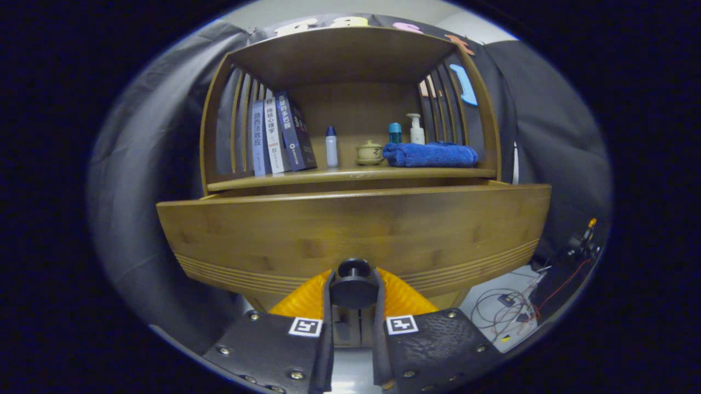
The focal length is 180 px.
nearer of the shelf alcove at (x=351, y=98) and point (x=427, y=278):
point (x=427, y=278)
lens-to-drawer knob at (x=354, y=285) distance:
11 cm
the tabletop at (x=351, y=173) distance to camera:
25 cm
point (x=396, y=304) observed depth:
9 cm
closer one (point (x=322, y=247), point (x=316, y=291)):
point (x=316, y=291)
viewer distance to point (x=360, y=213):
14 cm
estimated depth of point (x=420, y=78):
44 cm
